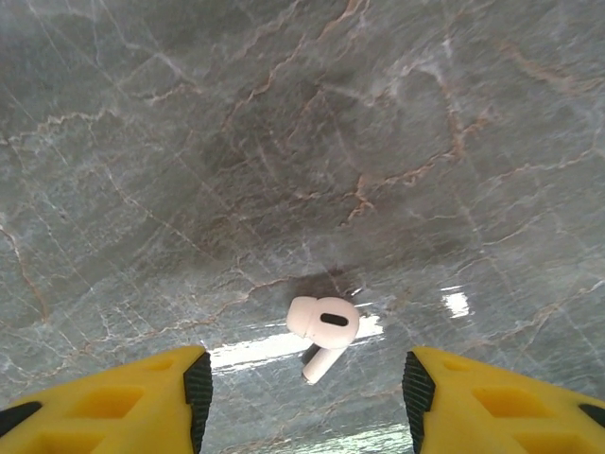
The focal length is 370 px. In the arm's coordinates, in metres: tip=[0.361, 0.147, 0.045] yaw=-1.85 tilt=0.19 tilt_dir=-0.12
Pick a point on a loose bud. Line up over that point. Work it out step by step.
Loose bud: at (323, 326)
Going straight down, the gripper lands at: (309, 330)
Error right in the image ~ 0.005 m
Error up in the image ~ 0.001 m
Image right, in the arm's axes = (cos(yaw), sin(yaw)) = (cos(-1.85), sin(-1.85)) = (-0.276, -0.961)
Image up, in the arm's axes = (-sin(yaw), cos(yaw)) = (0.961, -0.276)
Move = error right * image right + error up * image up = 0.005 * (-0.276, -0.961) + 0.001 * (0.961, -0.276) = (0.000, -0.005) m
Goal = tip + move = (0.361, 0.147) + (0.000, -0.005) = (0.361, 0.142) m
Length of the move = sqrt(0.000**2 + (-0.005)**2) = 0.005 m
Lined up before the move (within 0.02 m)? 0.005 < 0.02, so yes
